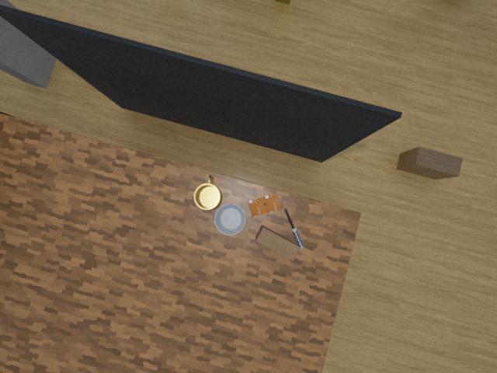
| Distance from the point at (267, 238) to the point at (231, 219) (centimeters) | 18 |
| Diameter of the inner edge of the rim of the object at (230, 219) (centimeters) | 11 |
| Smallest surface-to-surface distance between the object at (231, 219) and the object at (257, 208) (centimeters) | 3 |
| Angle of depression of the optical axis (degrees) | 86 |
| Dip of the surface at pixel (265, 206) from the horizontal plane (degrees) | 18 |
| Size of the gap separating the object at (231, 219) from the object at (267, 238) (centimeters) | 6 |
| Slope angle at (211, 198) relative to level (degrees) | 0 |
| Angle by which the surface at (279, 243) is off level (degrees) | 0 |
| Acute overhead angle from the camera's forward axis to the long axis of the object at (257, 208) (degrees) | 73 |
